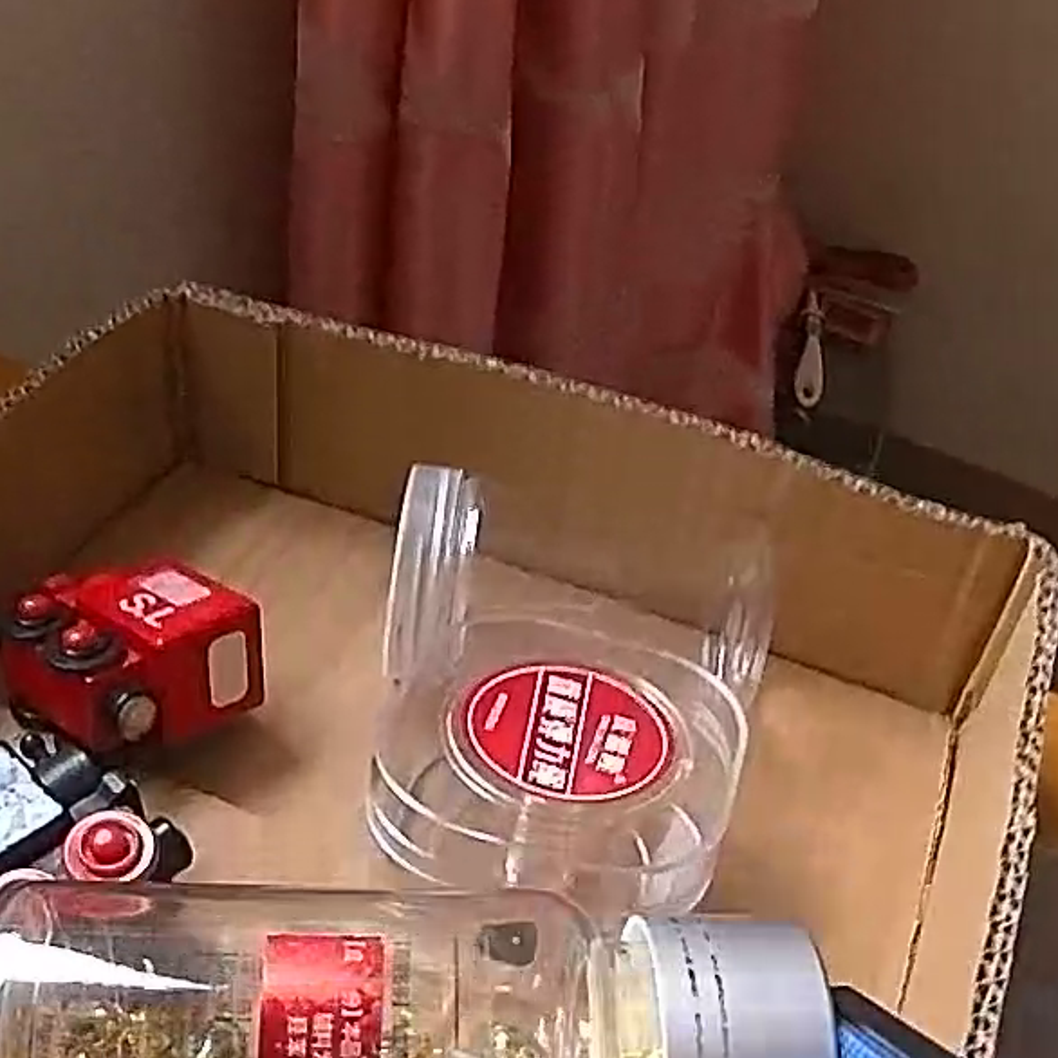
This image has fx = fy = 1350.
If the red toy car were pushed sideways toward the image's nearest edge, would it go right or left? left
Would the red toy car be left of centre in a horizontally flipped copy of this image? no
